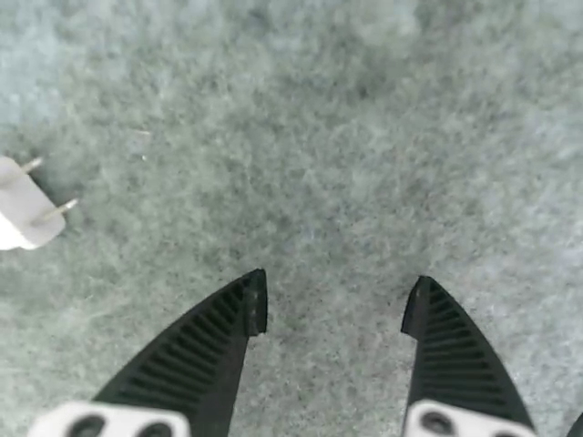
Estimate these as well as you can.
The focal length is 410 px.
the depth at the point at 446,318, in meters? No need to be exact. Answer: 0.10 meters
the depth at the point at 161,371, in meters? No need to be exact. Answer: 0.09 meters
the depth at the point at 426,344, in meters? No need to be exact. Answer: 0.10 meters
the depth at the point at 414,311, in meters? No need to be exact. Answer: 0.11 meters
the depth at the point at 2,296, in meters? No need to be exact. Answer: 0.13 meters
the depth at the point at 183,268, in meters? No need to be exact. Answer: 0.12 meters
